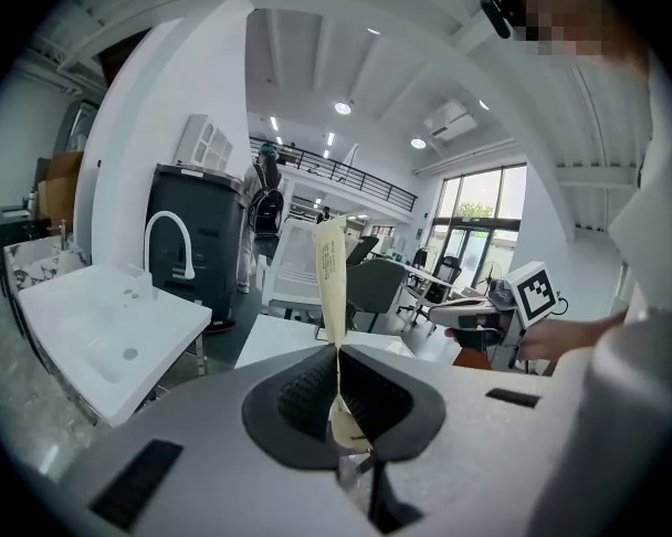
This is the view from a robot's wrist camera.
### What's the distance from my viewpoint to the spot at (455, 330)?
24.1 centimeters

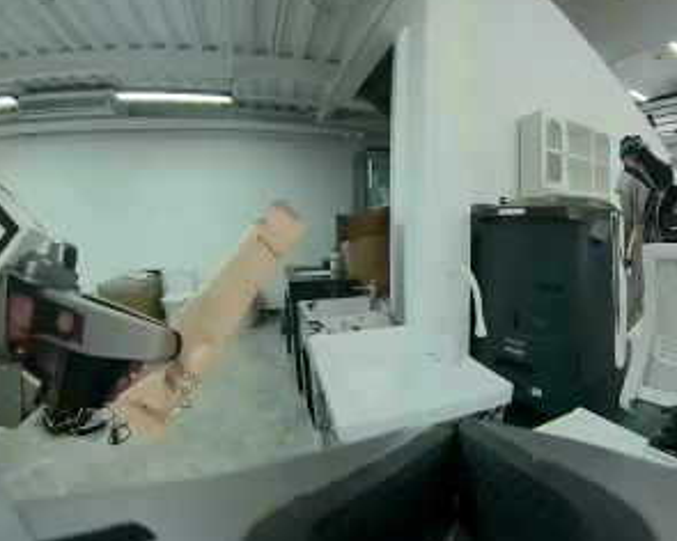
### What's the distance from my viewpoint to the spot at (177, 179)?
457.3 centimeters

